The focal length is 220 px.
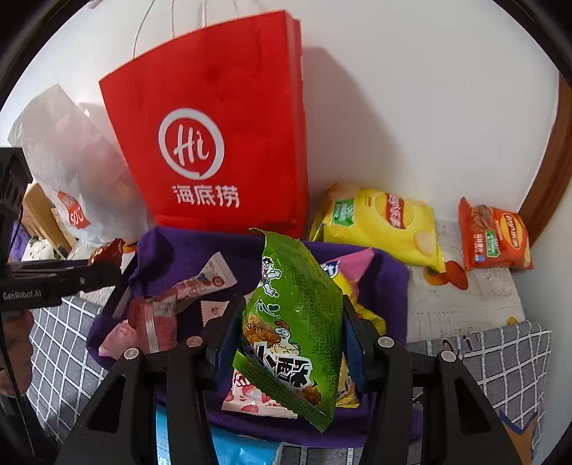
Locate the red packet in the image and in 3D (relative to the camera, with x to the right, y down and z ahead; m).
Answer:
[107,252], at (-0.147, 0.007, 0.132)

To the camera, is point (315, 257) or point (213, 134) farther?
point (315, 257)

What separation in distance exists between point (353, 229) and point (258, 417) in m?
0.227

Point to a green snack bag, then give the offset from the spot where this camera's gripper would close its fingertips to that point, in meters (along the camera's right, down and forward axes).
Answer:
(293, 322), offset (0.000, -0.007, -0.050)

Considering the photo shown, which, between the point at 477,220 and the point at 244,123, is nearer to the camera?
the point at 244,123

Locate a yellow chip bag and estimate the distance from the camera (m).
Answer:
(378, 222), 0.263 m

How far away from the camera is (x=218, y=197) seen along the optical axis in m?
0.239

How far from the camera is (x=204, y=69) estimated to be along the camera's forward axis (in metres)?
0.131

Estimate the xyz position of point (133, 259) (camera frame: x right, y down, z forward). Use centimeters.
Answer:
(-21.6, 2.2, 24.9)

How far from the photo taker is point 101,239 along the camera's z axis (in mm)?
286

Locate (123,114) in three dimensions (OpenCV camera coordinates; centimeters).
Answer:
(-18.9, -14.7, 16.3)

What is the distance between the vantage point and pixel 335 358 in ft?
0.272

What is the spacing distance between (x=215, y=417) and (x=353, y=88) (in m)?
0.375

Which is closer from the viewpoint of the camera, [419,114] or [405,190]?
[419,114]

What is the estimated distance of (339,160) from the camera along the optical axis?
29.9cm

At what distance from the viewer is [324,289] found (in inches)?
3.74

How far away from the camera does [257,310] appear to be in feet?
0.272

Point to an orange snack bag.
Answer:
[494, 234]

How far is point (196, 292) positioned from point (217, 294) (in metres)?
0.023

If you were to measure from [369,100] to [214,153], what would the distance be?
0.664ft

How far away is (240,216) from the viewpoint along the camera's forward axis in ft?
0.831
